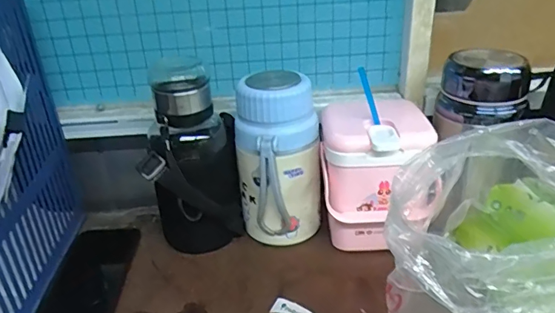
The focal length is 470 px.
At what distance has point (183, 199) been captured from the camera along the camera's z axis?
0.506 meters

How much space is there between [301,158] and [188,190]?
12.6cm

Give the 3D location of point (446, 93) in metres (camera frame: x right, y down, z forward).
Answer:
(0.186, -0.069, 0.513)

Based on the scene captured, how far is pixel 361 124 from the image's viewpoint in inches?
19.88

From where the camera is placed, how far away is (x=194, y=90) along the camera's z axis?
1.554 ft

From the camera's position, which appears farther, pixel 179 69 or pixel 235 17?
pixel 235 17

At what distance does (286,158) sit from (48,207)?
0.942 ft

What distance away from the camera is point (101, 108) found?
0.553 meters

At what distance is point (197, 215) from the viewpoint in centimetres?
50.0

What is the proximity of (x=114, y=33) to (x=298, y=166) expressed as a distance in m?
0.255

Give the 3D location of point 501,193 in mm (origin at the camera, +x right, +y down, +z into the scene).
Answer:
(237, 39, 493)

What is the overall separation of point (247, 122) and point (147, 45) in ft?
0.515

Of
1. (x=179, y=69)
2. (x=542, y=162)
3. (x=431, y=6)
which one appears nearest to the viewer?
(x=542, y=162)

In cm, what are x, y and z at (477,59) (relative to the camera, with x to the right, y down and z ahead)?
(21.9, -10.6, 51.0)

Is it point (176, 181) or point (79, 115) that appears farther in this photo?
point (79, 115)

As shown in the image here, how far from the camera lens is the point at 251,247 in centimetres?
55.8

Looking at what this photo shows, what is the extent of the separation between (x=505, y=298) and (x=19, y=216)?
43.4cm

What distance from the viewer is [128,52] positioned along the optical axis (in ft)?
1.766

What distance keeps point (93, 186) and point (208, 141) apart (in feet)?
0.776

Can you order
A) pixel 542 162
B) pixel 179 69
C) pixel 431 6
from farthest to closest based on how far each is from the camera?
1. pixel 431 6
2. pixel 179 69
3. pixel 542 162

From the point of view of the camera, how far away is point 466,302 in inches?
11.30

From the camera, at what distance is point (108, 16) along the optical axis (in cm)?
51.6

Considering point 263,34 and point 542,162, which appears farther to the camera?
point 263,34
